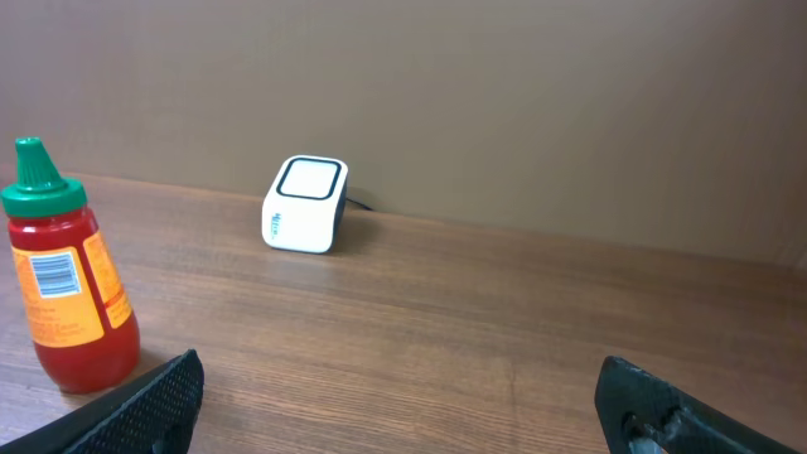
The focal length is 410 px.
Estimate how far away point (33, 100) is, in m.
0.637
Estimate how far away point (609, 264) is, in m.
0.555
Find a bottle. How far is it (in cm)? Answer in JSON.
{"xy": [82, 322], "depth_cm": 27.0}
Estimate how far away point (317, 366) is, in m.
0.341
